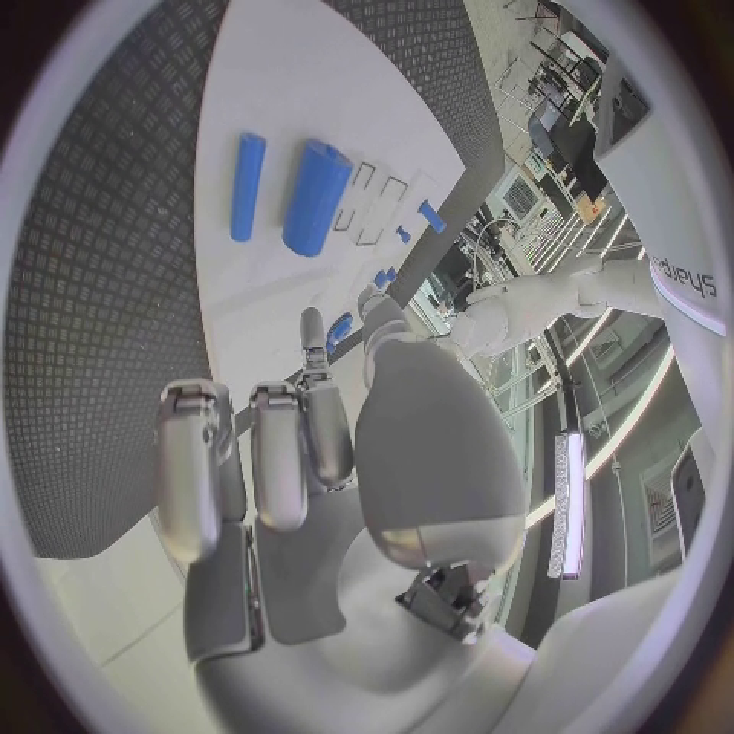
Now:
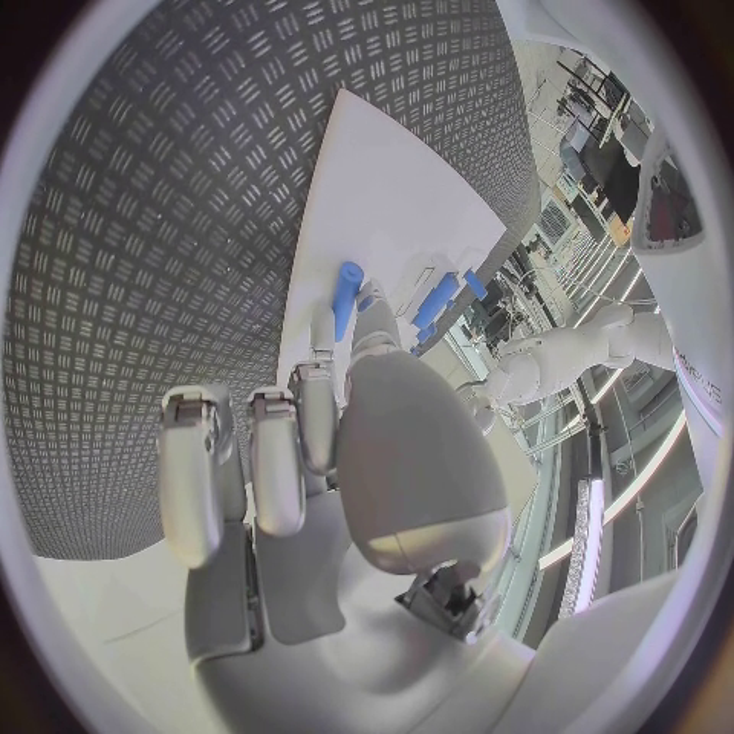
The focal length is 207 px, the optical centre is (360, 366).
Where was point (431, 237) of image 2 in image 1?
[371, 133]
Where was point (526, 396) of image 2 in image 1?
[494, 345]
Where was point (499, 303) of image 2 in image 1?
[466, 273]
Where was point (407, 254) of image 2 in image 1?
[342, 144]
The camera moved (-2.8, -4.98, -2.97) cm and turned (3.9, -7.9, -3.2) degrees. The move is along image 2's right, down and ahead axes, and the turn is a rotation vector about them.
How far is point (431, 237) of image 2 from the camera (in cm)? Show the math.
In image 1: (371, 133)
Lens distortion: too large to triangulate
Depth by eye ≈ 16.2 cm
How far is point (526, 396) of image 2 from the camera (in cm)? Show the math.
In image 1: (494, 345)
Lens distortion: too large to triangulate
Depth by eye ≈ 33.3 cm
